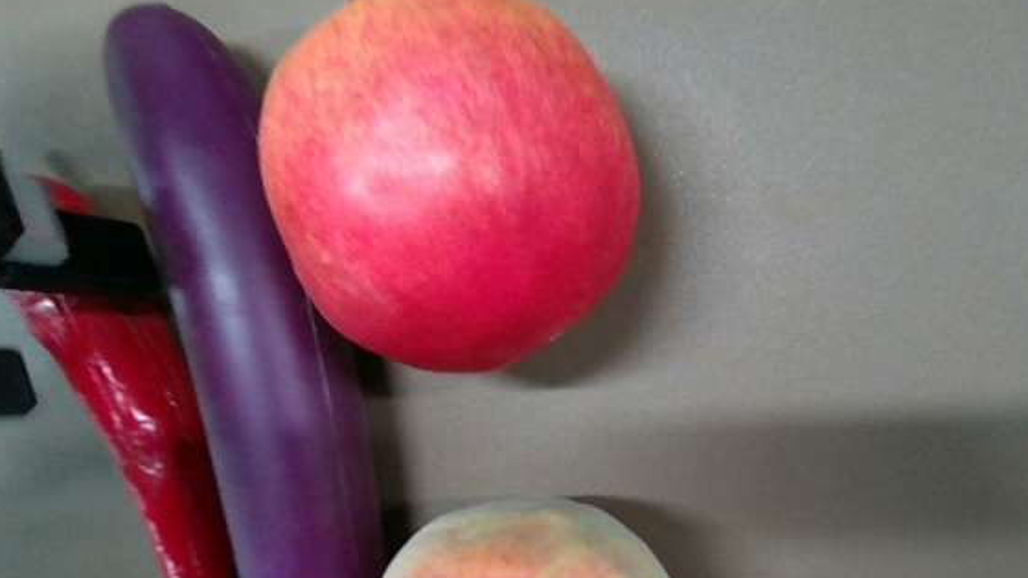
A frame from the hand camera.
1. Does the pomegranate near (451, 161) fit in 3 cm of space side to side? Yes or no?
no
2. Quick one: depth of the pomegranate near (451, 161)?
12 cm
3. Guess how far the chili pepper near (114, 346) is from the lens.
19 cm
